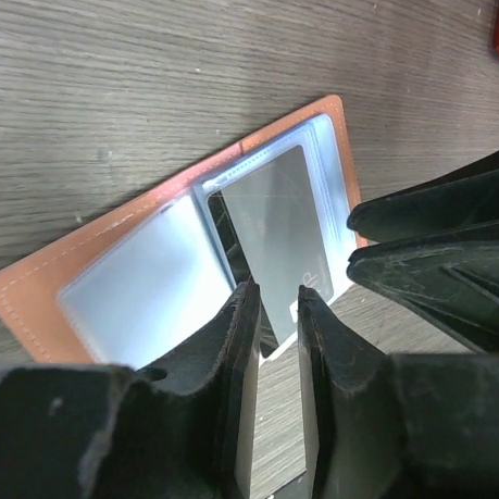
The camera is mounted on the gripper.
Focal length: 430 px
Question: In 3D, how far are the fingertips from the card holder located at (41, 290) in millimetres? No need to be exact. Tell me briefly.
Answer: Around 76 millimetres, I'd say.

